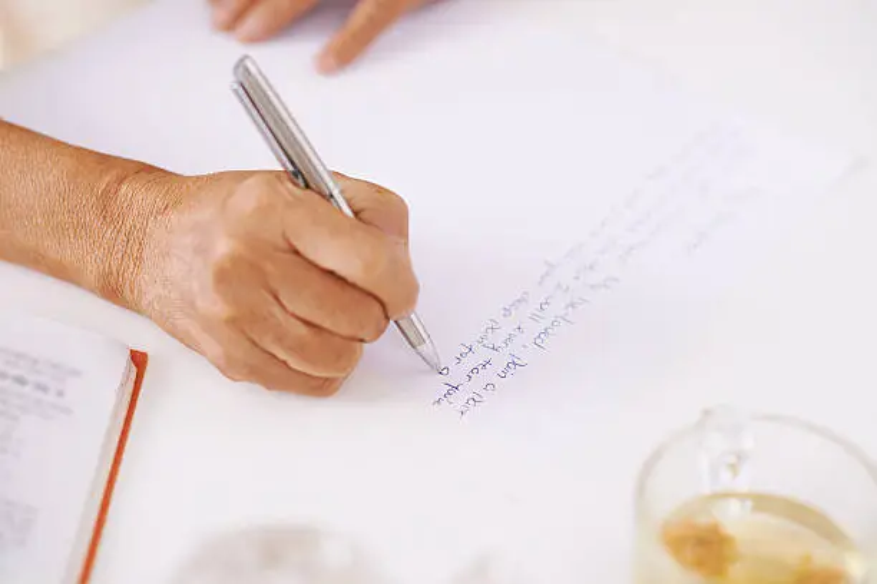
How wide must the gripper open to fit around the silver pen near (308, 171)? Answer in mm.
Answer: 11 millimeters
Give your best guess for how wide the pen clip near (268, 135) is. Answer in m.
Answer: 0.004 meters
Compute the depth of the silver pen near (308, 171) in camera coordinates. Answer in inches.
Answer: 25.7 inches
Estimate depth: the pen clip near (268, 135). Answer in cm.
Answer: 63.8 centimeters
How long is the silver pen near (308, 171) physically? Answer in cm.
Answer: 13.1 centimeters
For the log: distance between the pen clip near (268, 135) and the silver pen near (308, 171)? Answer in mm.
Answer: 24 millimeters
